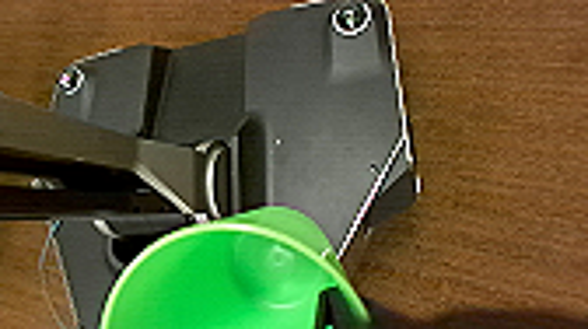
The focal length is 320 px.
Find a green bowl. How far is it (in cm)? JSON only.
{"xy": [236, 281], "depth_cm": 17.5}
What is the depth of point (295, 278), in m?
0.173
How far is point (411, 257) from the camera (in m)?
0.655
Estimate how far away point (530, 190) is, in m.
0.618
